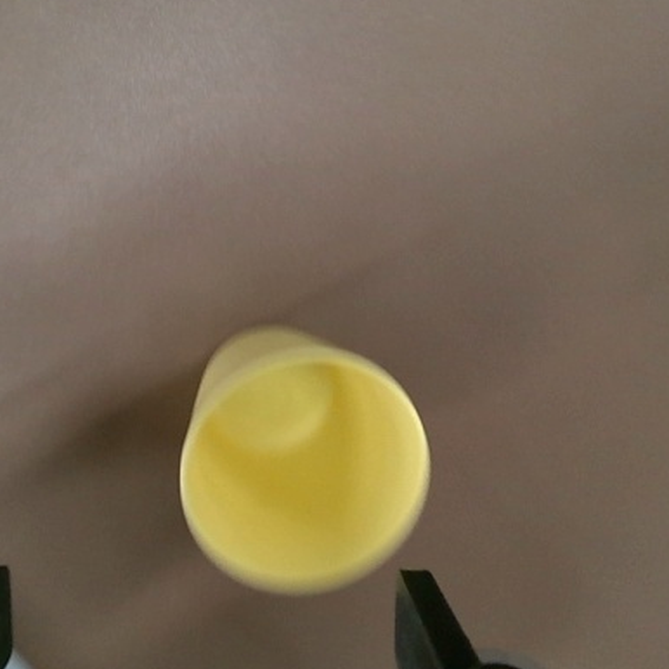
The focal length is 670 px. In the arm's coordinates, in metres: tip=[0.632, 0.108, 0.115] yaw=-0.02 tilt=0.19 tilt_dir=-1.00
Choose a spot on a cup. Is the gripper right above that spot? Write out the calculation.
Cup: pixel (302, 458)
Where the gripper would land: (192, 410)
Gap right in the image ≈ 0.043 m
Gap up in the image ≈ -0.017 m
Image right, in the arm's axes = (cos(yaw), sin(yaw)) = (cos(-0.02), sin(-0.02)) = (1.000, -0.020)
Image up, in the arm's axes = (-sin(yaw), cos(yaw)) = (0.020, 1.000)
Move = gap right · image right + gap up · image up = 0.043 · (1.000, -0.020) + (-0.017) · (0.020, 1.000) = (0.043, -0.018) m
Goal = tip + move = (0.632, 0.108) + (0.043, -0.018) = (0.675, 0.090) m
Distance to move = √(0.043² + (-0.018)²) = 0.047 m
Lined up (within 0.02 m)? 0.047 ≥ 0.02, so no
